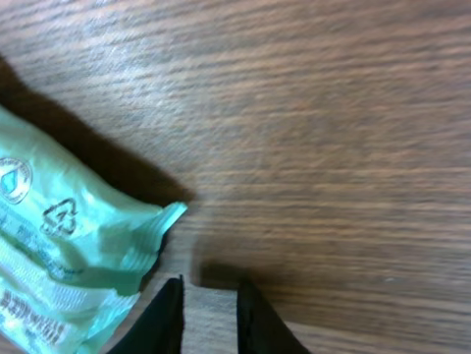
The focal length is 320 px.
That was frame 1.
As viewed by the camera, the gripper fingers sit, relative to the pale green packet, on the right.
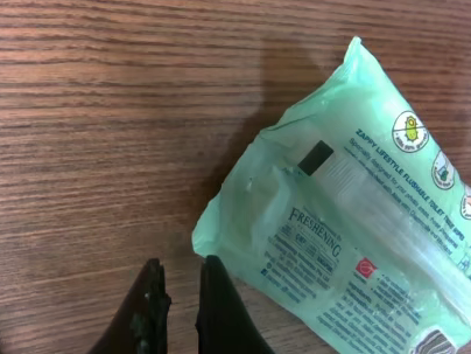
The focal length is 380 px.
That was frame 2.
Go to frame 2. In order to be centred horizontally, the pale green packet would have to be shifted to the left.
